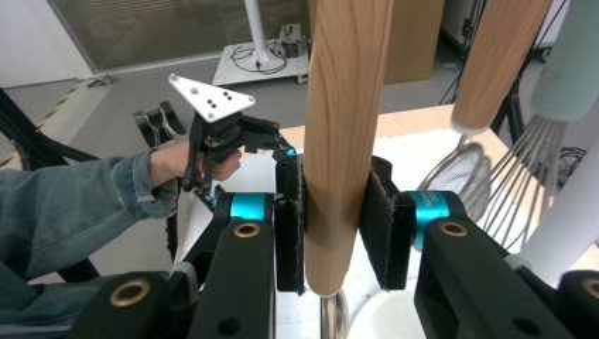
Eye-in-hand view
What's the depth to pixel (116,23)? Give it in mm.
~2315 mm.
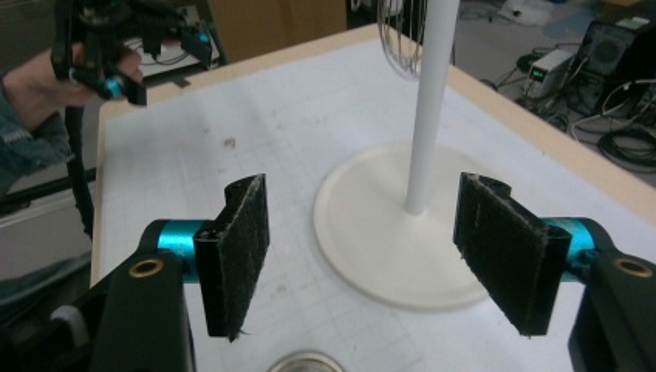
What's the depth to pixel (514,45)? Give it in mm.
~1930 mm.
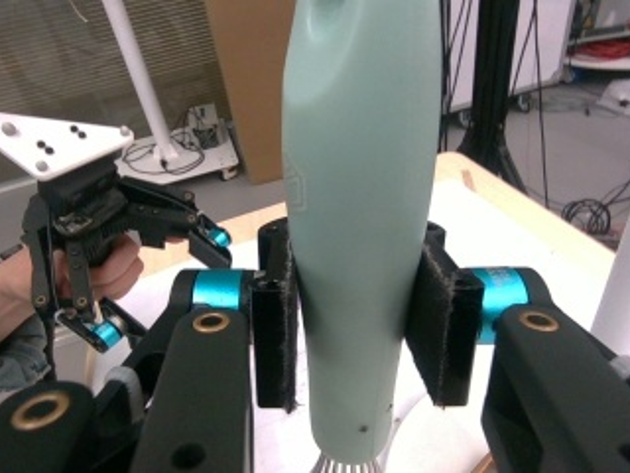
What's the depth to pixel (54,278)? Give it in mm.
~267 mm.
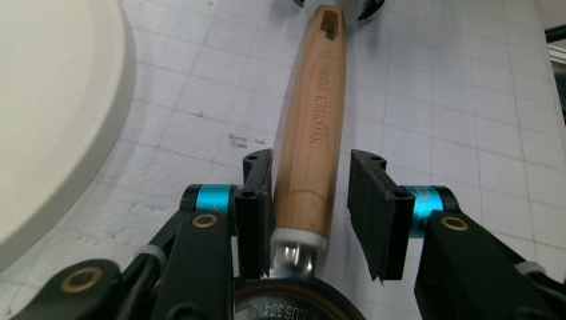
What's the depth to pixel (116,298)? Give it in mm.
~52 mm.
